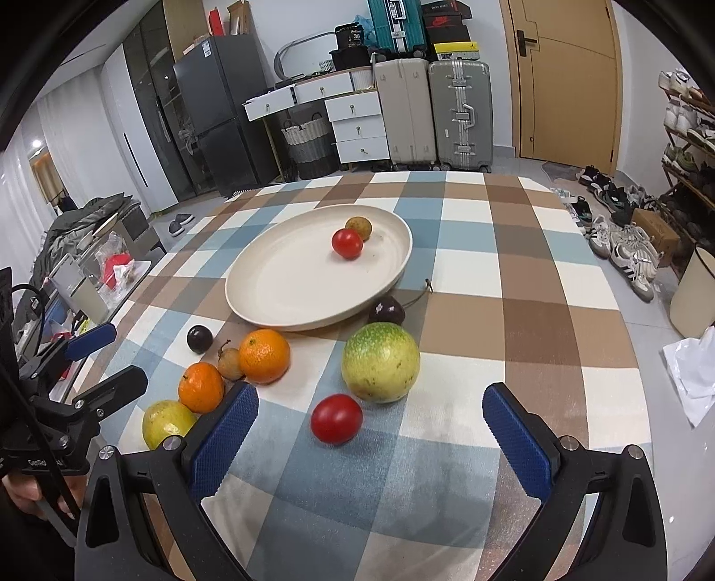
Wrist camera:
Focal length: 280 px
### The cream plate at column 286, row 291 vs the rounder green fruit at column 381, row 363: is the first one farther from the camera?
yes

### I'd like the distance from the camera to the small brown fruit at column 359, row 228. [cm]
32 cm

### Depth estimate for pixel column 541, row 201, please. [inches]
14 in

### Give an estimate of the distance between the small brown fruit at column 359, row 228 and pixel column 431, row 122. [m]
1.67 m

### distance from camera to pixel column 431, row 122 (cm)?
147 cm

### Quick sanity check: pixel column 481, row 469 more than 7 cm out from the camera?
yes

